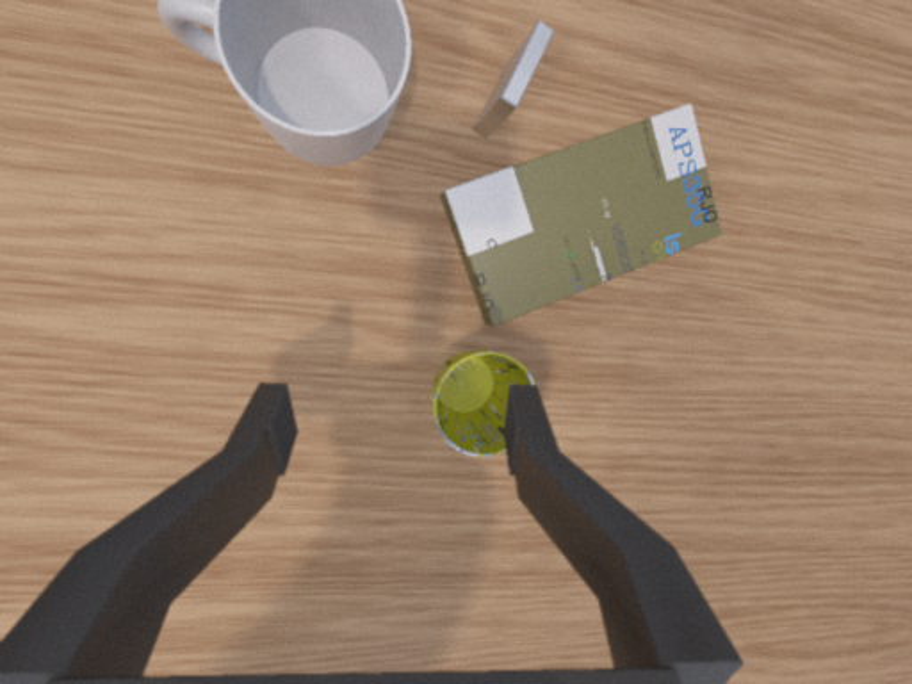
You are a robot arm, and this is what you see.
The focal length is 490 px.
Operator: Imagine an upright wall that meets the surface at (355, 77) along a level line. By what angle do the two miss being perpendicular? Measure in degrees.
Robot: 0
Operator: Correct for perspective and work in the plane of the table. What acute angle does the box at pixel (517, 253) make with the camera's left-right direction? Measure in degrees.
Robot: 20
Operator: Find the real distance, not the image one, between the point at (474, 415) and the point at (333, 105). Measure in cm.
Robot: 18.4
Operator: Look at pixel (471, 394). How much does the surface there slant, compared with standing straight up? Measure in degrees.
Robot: 90
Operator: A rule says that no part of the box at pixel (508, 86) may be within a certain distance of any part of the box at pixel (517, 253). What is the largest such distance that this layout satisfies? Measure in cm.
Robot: 2.0
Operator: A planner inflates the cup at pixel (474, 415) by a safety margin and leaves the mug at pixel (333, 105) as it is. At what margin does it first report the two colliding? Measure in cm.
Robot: 10.9
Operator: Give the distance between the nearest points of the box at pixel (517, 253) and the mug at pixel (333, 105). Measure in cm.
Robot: 4.1
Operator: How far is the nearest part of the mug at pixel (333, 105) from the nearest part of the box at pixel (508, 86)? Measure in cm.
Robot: 4.3
